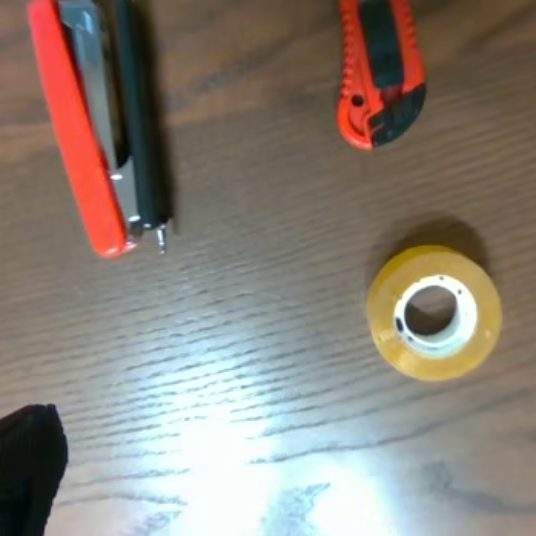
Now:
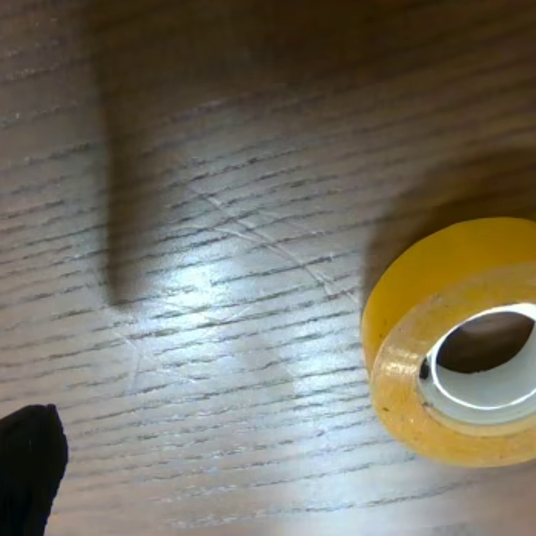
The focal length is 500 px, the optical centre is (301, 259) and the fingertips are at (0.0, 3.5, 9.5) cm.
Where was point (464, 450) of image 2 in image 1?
[424, 369]
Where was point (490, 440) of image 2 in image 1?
[437, 362]
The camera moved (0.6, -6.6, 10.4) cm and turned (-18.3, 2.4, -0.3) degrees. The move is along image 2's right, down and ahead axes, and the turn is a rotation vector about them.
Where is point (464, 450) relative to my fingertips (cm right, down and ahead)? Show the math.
Match in image 1: (424, 369)
Lens distortion: small
With the camera's turn undone = (424, 369) rotated by (18.3, -2.4, 0.3) degrees = (400, 208)
Disparity in y = 208 - 450 = -242 px
Pixels from centre = 208 - 259 = -51 px
Depth = (focal length * move down - pixels from centre * move ahead) / disparity = (500 * (-6.6) - (-51) * 10.4) / (-242) = (-3300 - (-530.4)) / (-242) = -2769.6 / (-242) = 11.4 cm
Right of the camera = (x - centre x) * depth / focal length = (464 - 301) * 11.4 / 500 = 3.7 cm
Down from the camera = (y - centre y) * depth / focal length = (450 - 259) * 11.4 / 500 = 4.4 cm
Offset = (right, down, depth) - fingertips = (3.7, 4.4, 11.4) - (0.0, 3.5, 9.5) = (3.7, 0.9, 1.9) cm
Between the fingers? maybe
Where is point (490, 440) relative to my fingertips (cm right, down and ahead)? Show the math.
Match in image 1: (437, 362)
Lens distortion: small
With the camera's turn undone = (437, 362) rotated by (18.3, -2.4, 0.3) degrees = (413, 201)
Disparity in y = 201 - 440 = -239 px
Pixels from centre = 201 - 259 = -58 px
Depth = (focal length * move down - pixels from centre * move ahead) / disparity = (500 * (-6.6) - (-58) * 10.4) / (-239) = (-3300 - (-603.2)) / (-239) = -2696.8 / (-239) = 11.3 cm
Right of the camera = (x - centre x) * depth / focal length = (490 - 301) * 11.3 / 500 = 4.3 cm
Down from the camera = (y - centre y) * depth / focal length = (440 - 259) * 11.3 / 500 = 4.1 cm
Offset = (right, down, depth) - fingertips = (4.3, 4.1, 11.3) - (0.0, 3.5, 9.5) = (4.3, 0.6, 1.8) cm
Between the fingers? maybe
